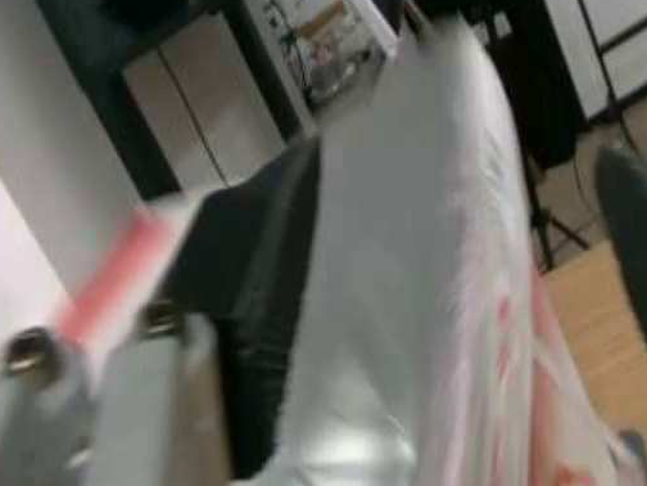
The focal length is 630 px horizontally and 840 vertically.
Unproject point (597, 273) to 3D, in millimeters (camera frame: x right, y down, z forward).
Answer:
(294, 26, 645)

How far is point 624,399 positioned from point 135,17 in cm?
79.0

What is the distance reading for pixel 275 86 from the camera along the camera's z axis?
1.40 m

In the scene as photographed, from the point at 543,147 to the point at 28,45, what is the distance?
2154mm

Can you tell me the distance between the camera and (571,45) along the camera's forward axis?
247.1 cm

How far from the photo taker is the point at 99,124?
1.02 metres

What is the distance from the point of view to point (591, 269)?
656 mm

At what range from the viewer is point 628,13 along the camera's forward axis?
2406mm

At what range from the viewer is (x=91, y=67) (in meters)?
0.91

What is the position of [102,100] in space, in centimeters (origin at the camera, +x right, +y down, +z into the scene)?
(-31.8, -15.6, 94.0)

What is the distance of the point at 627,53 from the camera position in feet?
8.07

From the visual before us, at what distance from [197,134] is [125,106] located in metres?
0.19

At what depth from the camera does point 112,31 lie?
3.044 ft

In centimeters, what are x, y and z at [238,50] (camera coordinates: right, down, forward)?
(-18.5, -31.7, 138.2)

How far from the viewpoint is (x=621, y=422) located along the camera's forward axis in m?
0.49
